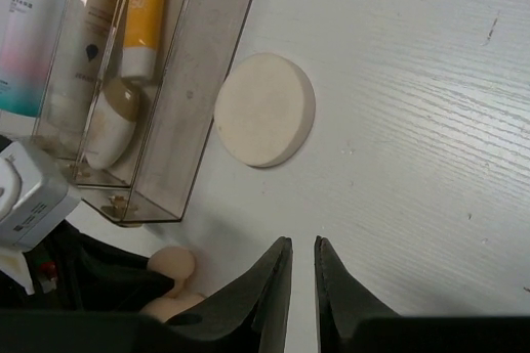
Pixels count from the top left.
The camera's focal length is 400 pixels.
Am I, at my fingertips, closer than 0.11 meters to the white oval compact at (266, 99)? no
